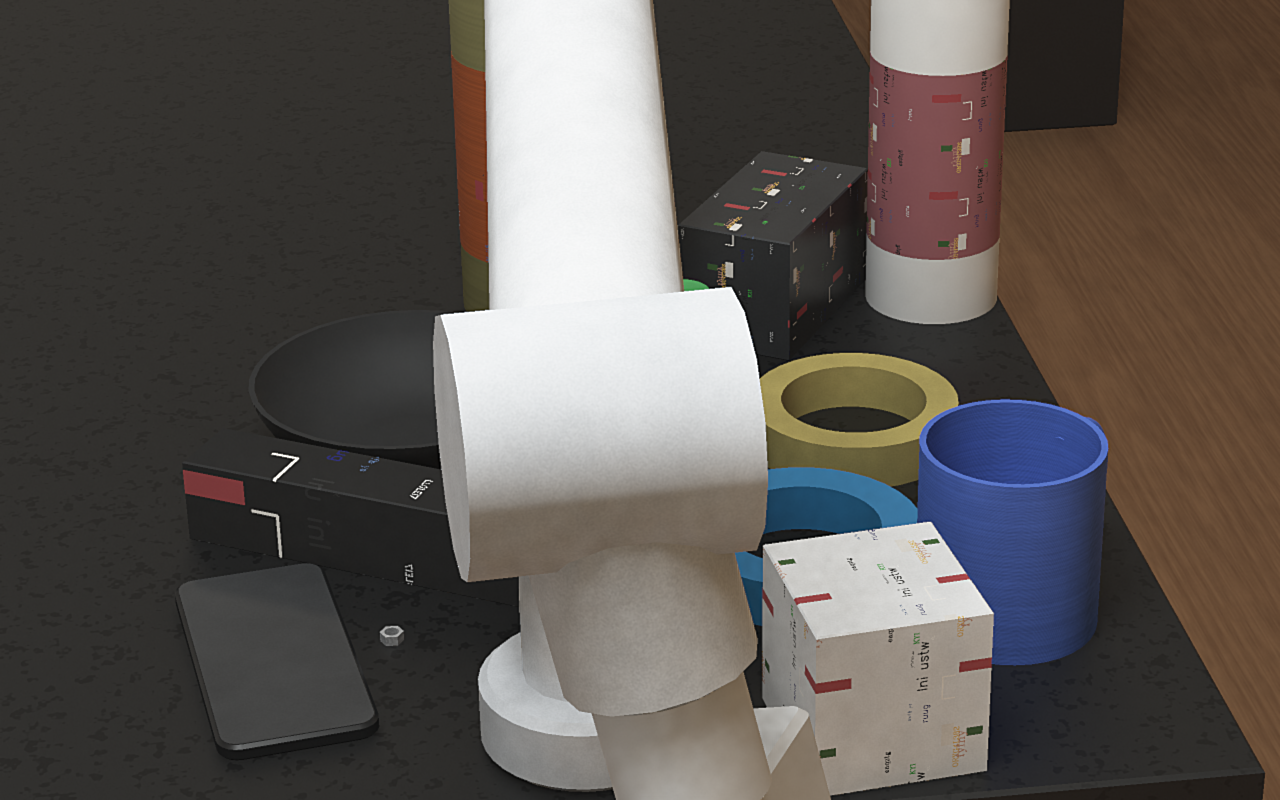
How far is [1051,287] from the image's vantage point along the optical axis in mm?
3750

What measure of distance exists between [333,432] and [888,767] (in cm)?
42.3

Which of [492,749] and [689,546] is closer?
[689,546]

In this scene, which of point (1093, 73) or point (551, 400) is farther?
point (1093, 73)

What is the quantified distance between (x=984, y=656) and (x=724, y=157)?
70.9 centimetres

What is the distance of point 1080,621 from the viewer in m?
1.332

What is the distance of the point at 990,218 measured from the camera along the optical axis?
1.635 meters

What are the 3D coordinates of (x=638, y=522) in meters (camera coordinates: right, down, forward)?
(0.000, 0.031, 0.745)

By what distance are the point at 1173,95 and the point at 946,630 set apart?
325.2 centimetres

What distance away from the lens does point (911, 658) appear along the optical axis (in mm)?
1216

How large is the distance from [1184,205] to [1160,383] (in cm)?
55.1

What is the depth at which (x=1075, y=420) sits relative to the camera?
1.346m

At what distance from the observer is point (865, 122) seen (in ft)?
6.317

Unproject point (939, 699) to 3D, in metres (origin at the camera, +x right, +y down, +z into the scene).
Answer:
(0.127, 0.127, 1.229)

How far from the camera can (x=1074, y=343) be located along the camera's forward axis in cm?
360.3

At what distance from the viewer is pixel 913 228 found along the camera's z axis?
5.332 ft

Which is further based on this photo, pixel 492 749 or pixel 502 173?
pixel 492 749
